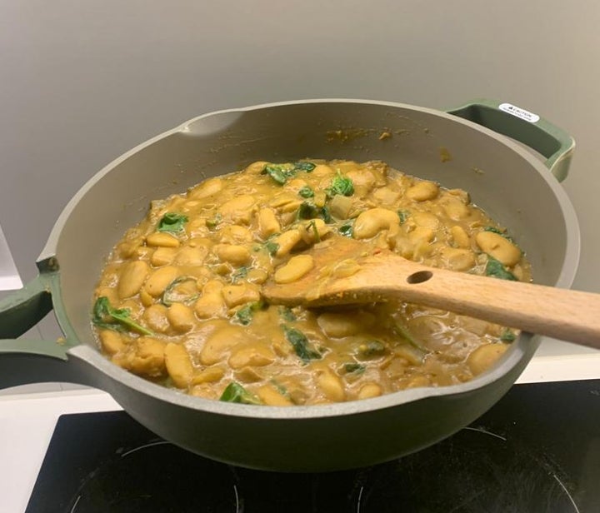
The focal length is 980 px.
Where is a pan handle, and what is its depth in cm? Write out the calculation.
Pixel: (523, 131)
Opposite edges: (465, 104), (572, 156)
Size in the image = sqrt((572 - 465)^2 + (156 - 104)^2) = 119 px
Real size ≈ 6.7 cm
Distance from the camera = focal length * real size / size in the image = 980 * 6.7 / 119 = 55.2 cm
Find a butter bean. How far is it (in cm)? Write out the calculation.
Pixel: (374, 222)
Opposite edges: (353, 231), (397, 214)
Size in the image = sqrt((397 - 353)^2 + (231 - 214)^2) = 47 px
Real size ≈ 2.6 cm
Distance from the camera = focal length * real size / size in the image = 980 * 2.6 / 47 = 54.2 cm
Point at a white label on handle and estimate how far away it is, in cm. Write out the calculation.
Pixel: (519, 112)
Opposite edges: (499, 105), (538, 120)
Size in the image = sqrt((538 - 499)^2 + (120 - 105)^2) = 42 px
Real size ≈ 2.4 cm
Distance from the camera = focal length * real size / size in the image = 980 * 2.4 / 42 = 56.0 cm
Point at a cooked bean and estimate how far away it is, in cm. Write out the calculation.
Pixel: (498, 247)
Opposite edges: (477, 234), (520, 259)
Size in the image = sqrt((520 - 477)^2 + (259 - 234)^2) = 50 px
Real size ≈ 2.7 cm
Distance from the camera = focal length * real size / size in the image = 980 * 2.7 / 50 = 52.9 cm
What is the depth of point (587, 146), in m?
0.64
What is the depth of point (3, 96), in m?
0.61
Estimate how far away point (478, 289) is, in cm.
44.6
